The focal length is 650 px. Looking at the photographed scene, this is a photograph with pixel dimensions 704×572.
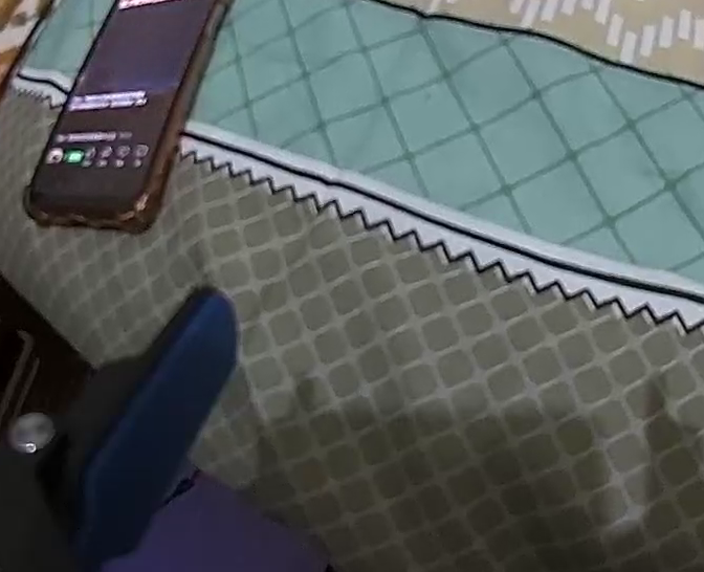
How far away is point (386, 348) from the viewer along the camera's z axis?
207 mm

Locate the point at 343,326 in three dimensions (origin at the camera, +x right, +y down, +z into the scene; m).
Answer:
(-0.003, 0.013, 0.214)

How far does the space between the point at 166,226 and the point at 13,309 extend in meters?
0.568

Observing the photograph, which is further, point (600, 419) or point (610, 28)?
point (610, 28)

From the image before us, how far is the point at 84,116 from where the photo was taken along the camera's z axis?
274 millimetres

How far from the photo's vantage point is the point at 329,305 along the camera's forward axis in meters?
0.217

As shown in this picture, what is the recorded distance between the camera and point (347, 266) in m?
0.219

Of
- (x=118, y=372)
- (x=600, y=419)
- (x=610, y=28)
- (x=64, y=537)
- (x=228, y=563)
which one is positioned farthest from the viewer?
(x=228, y=563)

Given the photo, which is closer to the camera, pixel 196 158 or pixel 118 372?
pixel 118 372

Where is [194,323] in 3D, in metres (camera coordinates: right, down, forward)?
(-0.027, 0.007, 0.110)

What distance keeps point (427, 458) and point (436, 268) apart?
0.062 metres

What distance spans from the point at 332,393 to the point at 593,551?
9.4 centimetres

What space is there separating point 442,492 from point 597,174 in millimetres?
119

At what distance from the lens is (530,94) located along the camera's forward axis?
0.224 meters

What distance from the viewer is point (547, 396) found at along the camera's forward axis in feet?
0.618

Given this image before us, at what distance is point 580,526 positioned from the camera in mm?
175

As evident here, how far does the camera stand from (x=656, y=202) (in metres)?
0.200

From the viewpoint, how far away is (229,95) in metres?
0.261

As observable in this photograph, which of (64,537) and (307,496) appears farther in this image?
(307,496)

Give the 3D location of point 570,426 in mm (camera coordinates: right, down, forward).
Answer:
(62, 44, 184)

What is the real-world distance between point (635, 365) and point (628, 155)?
0.076 m

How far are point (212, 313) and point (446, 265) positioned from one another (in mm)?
112

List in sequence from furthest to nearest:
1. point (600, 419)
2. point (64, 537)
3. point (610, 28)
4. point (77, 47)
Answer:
point (77, 47)
point (610, 28)
point (600, 419)
point (64, 537)
